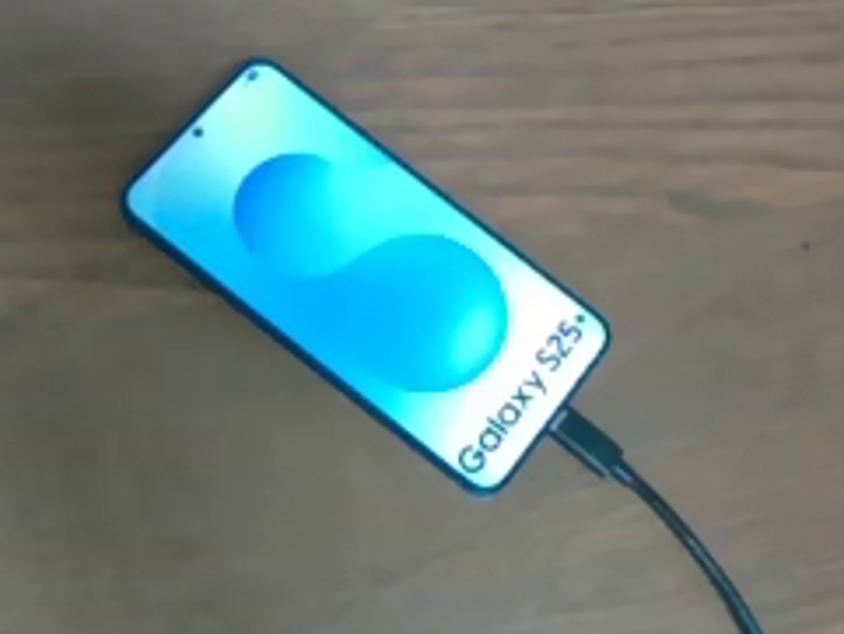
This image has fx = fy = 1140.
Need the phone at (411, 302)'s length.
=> 15.3 centimetres
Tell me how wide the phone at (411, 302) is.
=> 7.3 centimetres
